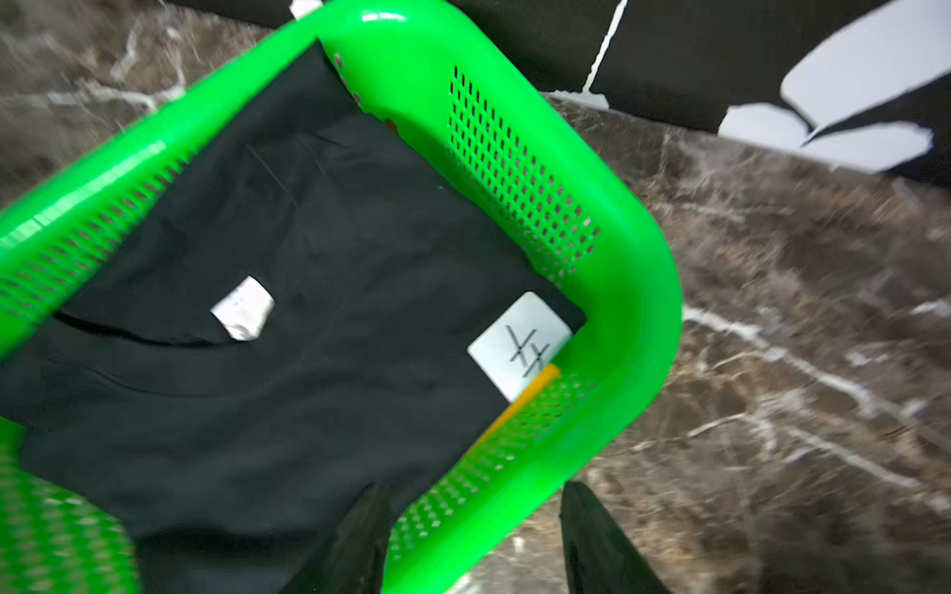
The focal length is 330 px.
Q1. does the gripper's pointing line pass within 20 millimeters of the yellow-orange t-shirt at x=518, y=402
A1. no

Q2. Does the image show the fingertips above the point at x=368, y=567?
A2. Yes.

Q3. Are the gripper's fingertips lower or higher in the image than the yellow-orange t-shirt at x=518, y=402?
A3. The gripper's fingertips are lower in the image.

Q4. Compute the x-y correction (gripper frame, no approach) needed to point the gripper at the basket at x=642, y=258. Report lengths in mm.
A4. The sideways and vertical offset from the gripper's axis to the basket at x=642, y=258 is 79 millimeters to the right and 36 millimeters up.

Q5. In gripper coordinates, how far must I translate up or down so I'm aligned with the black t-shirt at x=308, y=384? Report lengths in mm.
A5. The up/down offset of the black t-shirt at x=308, y=384 from the tool axis, in the tool frame, is 33 millimeters down.

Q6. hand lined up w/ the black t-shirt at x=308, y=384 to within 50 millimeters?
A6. no

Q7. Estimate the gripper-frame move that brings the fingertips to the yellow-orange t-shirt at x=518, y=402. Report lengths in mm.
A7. Move the gripper 25 millimeters to the right, 36 millimeters down and 75 millimeters forward.

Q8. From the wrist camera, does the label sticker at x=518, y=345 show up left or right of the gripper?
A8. From what I can see, right.

